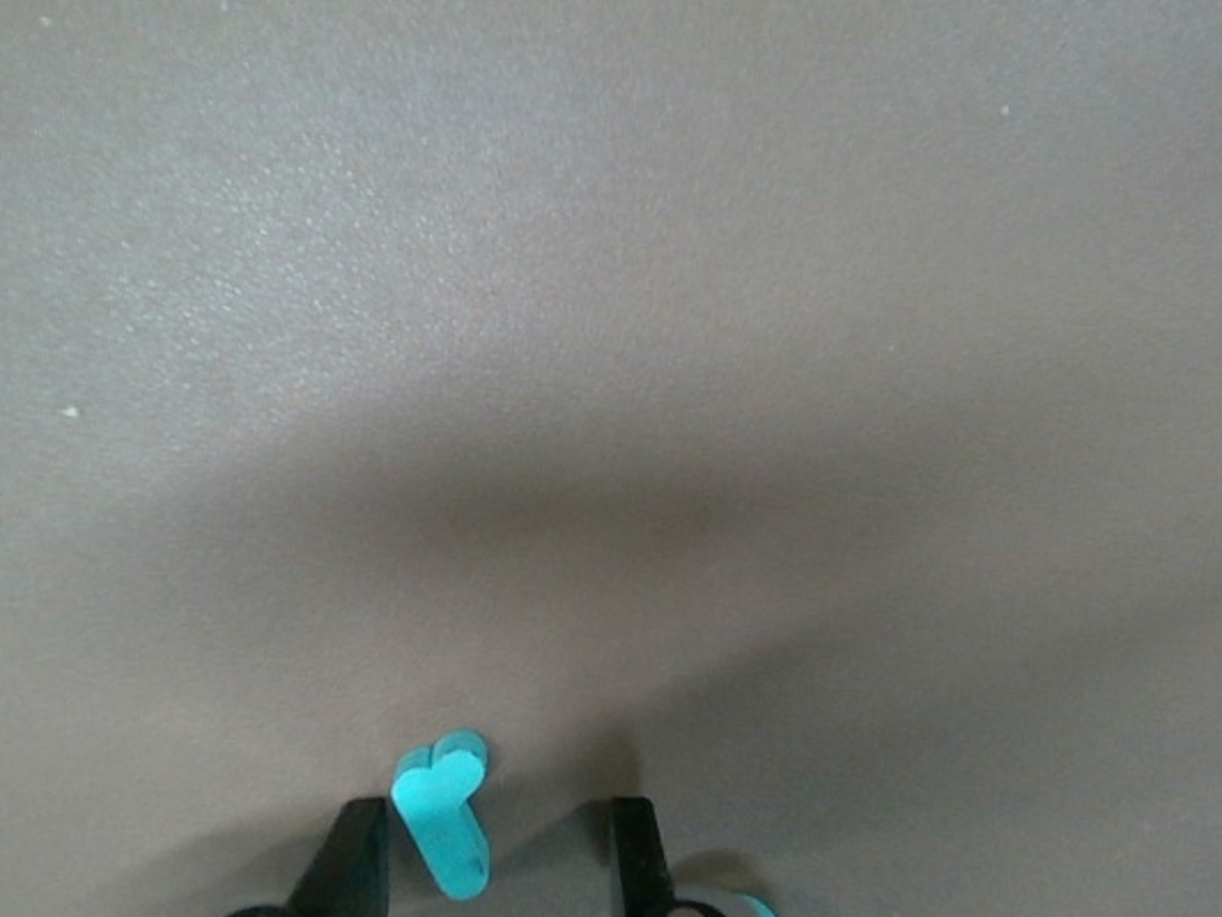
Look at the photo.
The teal letter measures 0.5 in across.
The span of the teal letter along its longest direction is 1.0 in.
Measured from the camera, the teal letter is 5.9 in away.
